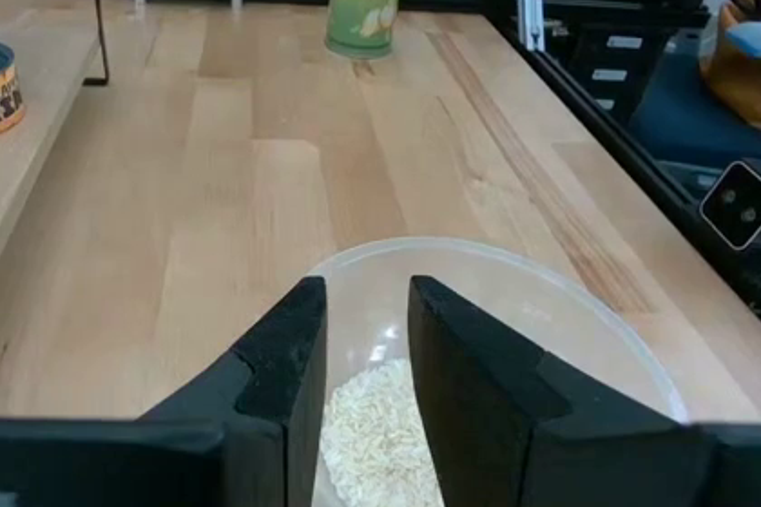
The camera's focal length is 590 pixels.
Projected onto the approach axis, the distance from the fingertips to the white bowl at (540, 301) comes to 13.7 cm.
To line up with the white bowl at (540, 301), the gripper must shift right.
